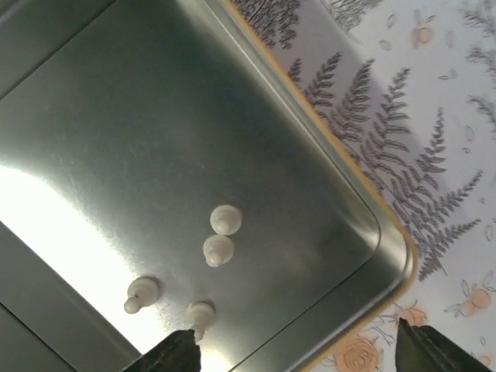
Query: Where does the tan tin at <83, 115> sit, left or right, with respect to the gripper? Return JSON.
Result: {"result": "left"}
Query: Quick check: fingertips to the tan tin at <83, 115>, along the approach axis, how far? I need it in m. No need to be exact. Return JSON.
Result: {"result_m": 0.11}
